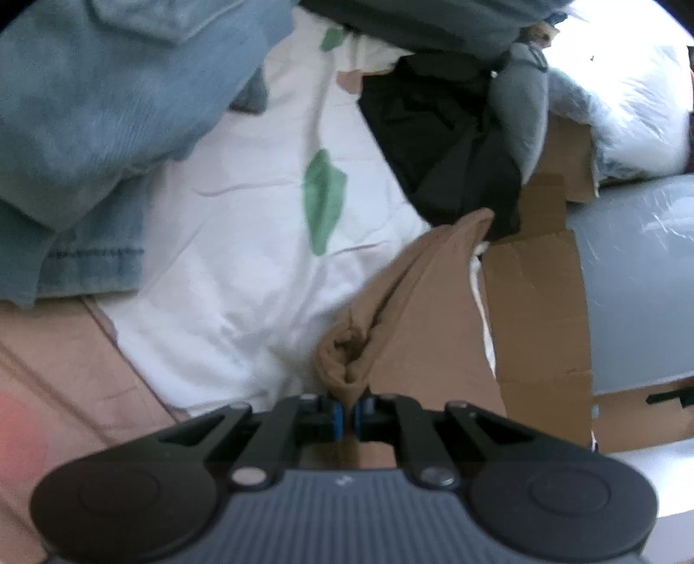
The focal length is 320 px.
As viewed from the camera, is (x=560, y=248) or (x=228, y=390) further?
(x=560, y=248)

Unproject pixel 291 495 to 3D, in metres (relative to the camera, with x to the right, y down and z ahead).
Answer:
(-0.009, 0.036, 0.052)

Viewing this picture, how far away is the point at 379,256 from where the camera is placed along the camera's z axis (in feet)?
0.785

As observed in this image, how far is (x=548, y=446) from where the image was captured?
6.1cm

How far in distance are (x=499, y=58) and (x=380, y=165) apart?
11.17 inches

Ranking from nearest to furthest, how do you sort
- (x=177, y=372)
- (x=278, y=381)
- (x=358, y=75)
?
(x=177, y=372) < (x=278, y=381) < (x=358, y=75)

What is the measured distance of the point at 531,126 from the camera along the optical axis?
1.034 ft

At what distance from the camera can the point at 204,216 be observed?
0.138m

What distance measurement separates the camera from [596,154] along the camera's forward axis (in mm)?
403

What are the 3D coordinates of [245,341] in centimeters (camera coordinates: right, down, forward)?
(-4.8, 1.7, 15.4)

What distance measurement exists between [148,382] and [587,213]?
2.434ft

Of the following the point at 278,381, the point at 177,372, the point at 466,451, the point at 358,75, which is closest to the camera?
the point at 466,451

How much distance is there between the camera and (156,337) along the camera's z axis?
11.9cm

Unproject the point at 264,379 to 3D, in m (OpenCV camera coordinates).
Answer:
(-0.041, 0.038, 0.163)

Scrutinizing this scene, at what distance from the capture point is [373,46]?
0.272 m

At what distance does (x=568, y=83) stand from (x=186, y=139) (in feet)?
2.172

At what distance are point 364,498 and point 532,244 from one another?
2.193ft

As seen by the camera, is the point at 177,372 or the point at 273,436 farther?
the point at 177,372

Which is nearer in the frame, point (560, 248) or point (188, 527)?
point (188, 527)

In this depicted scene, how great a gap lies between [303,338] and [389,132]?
217 mm

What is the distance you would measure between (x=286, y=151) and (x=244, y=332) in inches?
4.47

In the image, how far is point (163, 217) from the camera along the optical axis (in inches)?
4.80

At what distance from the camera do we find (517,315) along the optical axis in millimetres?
604
